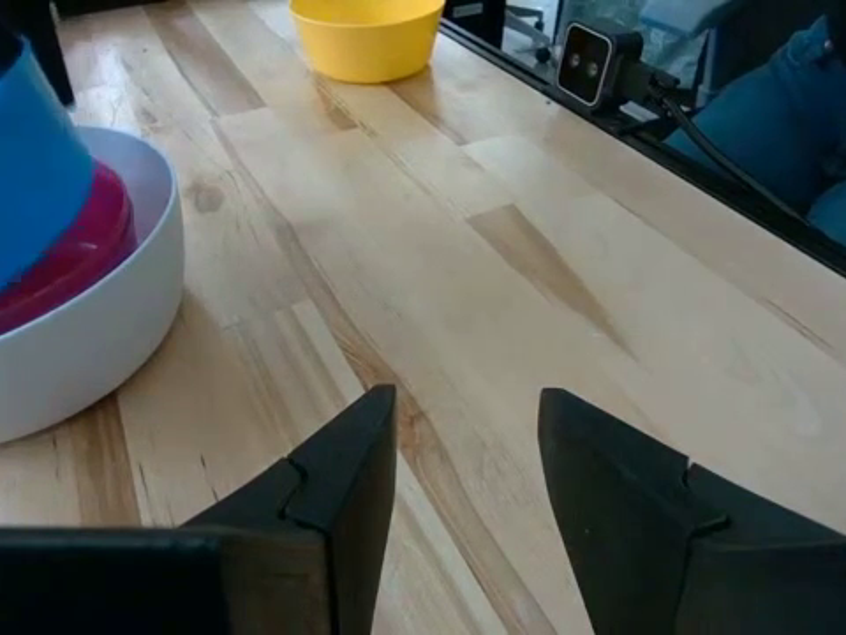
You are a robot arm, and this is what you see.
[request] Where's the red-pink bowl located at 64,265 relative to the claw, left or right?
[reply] left
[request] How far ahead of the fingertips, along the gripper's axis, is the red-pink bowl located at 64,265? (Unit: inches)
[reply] 3.8
